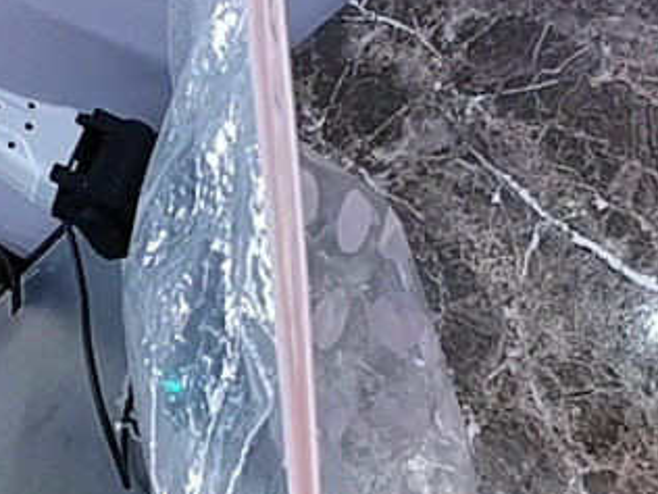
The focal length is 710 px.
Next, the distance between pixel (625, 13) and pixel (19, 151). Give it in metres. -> It's about 0.427 m.
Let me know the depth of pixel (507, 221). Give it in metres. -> I'd say 0.426 m.
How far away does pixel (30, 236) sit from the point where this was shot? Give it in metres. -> Around 0.767 m.
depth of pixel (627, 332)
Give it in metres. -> 0.345 m, roughly.
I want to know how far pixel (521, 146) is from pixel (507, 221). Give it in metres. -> They're about 0.056 m apart.
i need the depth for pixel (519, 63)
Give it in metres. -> It's about 0.484 m away.
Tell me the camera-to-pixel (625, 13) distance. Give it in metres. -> About 0.446 m.
